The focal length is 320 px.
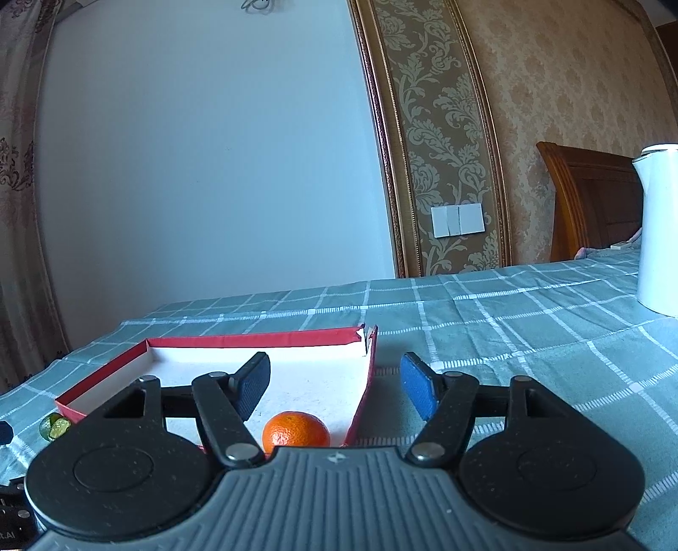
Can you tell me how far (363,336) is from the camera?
1.114ft

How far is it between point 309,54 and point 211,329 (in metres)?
0.835

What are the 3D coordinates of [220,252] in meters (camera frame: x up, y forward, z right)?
(0.089, 0.903, -0.342)

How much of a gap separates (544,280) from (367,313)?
333mm

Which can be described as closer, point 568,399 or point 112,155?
point 568,399

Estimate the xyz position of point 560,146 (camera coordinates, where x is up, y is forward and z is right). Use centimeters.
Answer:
(51.3, 89.0, 85.0)

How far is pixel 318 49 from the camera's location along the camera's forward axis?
0.781 metres

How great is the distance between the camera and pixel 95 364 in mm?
400

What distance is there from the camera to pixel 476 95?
818 mm

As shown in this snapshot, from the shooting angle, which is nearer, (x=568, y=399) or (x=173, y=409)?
(x=173, y=409)

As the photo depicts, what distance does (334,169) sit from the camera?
87.3 cm

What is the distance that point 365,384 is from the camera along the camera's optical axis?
11.28 inches

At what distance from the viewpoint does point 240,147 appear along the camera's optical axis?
2.778 feet

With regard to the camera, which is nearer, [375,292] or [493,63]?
[375,292]

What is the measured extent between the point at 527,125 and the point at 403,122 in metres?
0.536

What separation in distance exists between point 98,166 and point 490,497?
1213mm

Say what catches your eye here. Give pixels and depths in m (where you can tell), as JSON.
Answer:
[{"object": "green checked tablecloth", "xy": [509, 322], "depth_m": 0.363}, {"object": "boxed orange", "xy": [295, 433], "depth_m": 0.178}, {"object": "white kettle", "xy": [657, 229]}]

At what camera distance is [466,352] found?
12.40 inches
